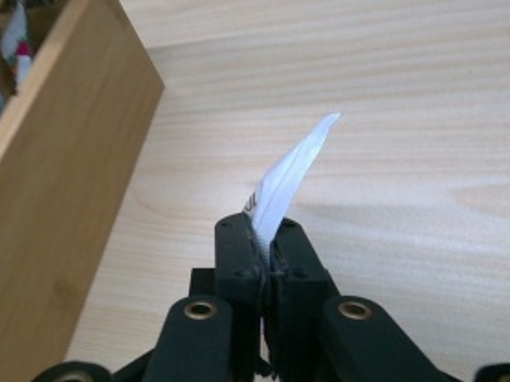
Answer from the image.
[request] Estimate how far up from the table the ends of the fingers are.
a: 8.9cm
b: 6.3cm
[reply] b
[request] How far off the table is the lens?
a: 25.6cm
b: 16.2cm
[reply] b
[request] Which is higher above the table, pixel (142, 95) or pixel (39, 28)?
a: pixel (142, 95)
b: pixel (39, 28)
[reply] b
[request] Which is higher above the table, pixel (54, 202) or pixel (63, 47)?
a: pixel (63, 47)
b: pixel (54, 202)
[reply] a
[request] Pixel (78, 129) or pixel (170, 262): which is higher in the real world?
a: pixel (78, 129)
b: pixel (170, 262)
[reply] a
